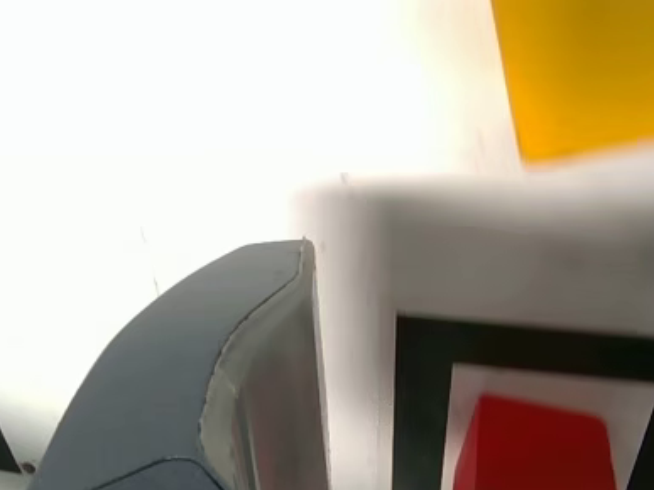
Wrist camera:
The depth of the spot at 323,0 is one hundred sixty-two millimetres.
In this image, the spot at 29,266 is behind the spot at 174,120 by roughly thirty-eight millimetres.
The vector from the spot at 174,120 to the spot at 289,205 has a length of thirty-nine millimetres.
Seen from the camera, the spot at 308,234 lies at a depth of one hundred ninety-five millimetres.
